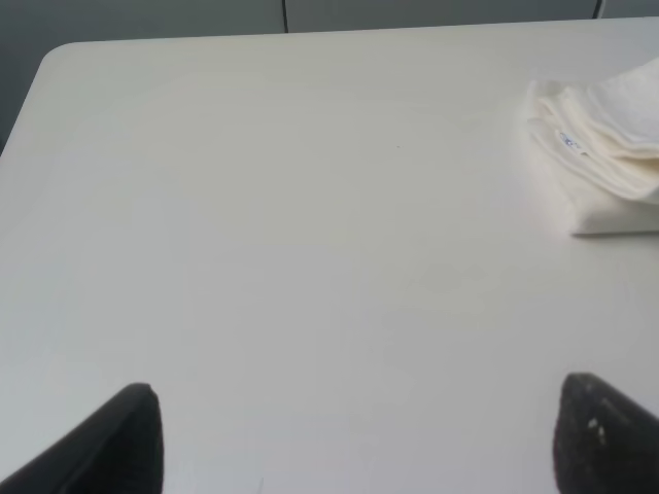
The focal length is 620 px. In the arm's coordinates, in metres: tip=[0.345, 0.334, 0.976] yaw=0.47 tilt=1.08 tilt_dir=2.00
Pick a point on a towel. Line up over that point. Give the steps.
Towel: pixel (607, 144)
Going straight down, the gripper lands: below the picture
Offset right in the picture: about 0.222 m
Offset up in the picture: about 0.312 m
Picture right, in the arm's axes = (cos(yaw), sin(yaw)) = (cos(0.47), sin(0.47)) = (0.892, 0.453)
Picture up, in the arm's axes = (-sin(yaw), cos(yaw)) = (-0.453, 0.892)
Move = offset right * picture right + offset up * picture up = 0.222 * (0.892, 0.453) + 0.312 * (-0.453, 0.892) = (0.057, 0.379) m
Goal = tip + move = (0.345, 0.334) + (0.057, 0.379) = (0.402, 0.713) m
Distance to move = sqrt(0.057^2 + 0.379^2) = 0.383 m
Lined up before moving (within 0.02 m)? 0.383 >= 0.02, so no
